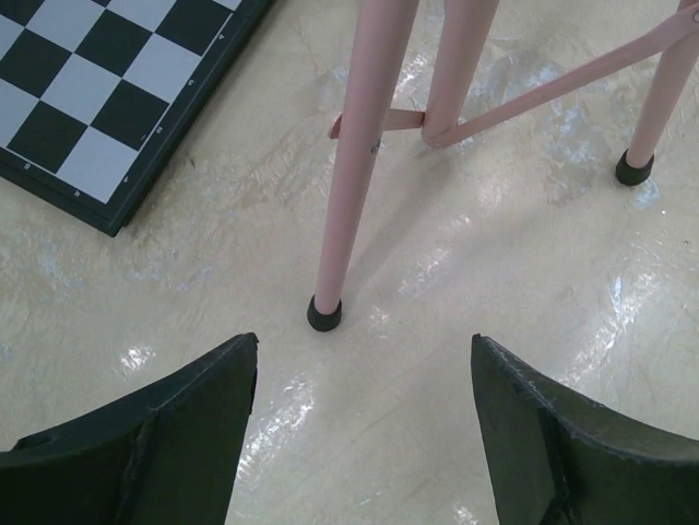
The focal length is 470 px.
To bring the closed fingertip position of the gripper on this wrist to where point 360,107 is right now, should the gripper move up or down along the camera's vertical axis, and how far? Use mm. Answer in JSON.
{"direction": "up", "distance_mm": 68}

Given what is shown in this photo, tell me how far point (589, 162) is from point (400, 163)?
4.84 inches

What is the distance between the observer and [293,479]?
269 millimetres

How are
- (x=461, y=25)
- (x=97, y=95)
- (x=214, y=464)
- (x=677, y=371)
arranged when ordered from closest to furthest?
(x=214, y=464) < (x=461, y=25) < (x=677, y=371) < (x=97, y=95)

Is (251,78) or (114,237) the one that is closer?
(114,237)

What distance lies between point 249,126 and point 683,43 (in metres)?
0.24

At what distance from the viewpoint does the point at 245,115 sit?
0.31 m

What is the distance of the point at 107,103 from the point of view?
296 millimetres

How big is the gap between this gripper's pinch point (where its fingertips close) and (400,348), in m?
0.14

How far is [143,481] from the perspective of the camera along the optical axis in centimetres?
8.0

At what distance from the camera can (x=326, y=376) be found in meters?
0.28

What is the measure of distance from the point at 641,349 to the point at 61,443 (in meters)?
0.30

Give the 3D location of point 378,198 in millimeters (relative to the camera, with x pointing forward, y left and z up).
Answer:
(296, -19, 40)

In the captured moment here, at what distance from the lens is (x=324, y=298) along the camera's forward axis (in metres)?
0.24

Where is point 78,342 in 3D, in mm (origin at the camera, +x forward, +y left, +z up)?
(291, 161, -48)

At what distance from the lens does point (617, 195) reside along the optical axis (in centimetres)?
28.7

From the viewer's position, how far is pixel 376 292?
28.6 cm

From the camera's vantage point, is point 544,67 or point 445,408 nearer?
point 445,408

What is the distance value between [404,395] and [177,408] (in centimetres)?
19.9

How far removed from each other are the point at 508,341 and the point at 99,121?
27.9 cm

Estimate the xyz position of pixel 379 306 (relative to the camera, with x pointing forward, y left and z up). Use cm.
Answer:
(28.4, -1.9, -2.7)

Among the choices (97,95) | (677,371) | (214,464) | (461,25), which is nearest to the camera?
(214,464)

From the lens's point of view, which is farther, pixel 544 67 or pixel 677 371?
pixel 544 67

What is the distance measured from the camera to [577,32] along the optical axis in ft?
1.02

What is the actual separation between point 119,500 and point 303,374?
0.21m

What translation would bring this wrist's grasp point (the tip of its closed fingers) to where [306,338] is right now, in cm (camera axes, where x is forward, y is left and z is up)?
(13.5, 2.9, -2.0)

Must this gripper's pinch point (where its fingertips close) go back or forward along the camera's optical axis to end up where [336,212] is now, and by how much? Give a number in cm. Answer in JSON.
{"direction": "forward", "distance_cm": 2.6}
